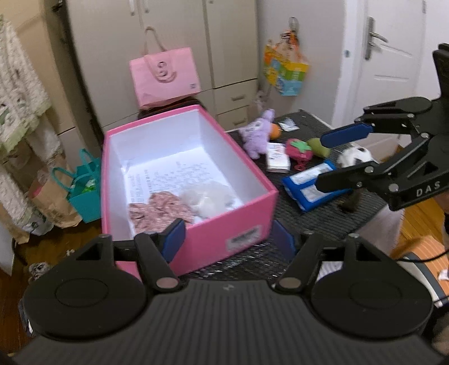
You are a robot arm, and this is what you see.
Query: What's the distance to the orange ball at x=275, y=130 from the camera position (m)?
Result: The orange ball at x=275, y=130 sits about 0.487 m away.
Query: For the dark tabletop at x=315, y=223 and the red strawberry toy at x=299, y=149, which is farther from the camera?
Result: The red strawberry toy is further away.
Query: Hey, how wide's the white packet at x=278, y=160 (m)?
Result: My estimate is 0.050 m.
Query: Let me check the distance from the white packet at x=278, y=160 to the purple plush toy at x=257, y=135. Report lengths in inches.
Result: ~3.0 in
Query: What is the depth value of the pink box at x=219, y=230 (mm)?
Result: Roughly 234 mm.
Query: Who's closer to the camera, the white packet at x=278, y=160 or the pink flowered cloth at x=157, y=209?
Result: The pink flowered cloth is closer.
